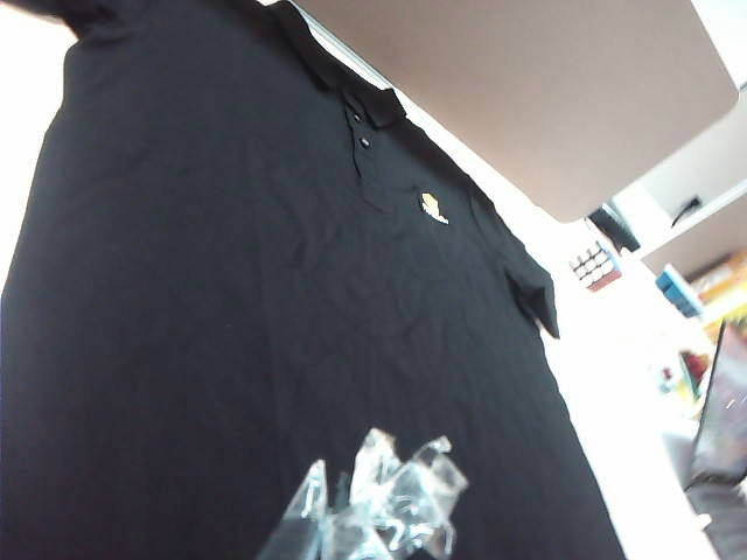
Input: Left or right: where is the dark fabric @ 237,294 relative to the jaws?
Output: Left
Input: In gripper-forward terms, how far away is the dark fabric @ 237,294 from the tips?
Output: Approx. 0.181 meters
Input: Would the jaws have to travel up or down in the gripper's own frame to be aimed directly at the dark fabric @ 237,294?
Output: Down
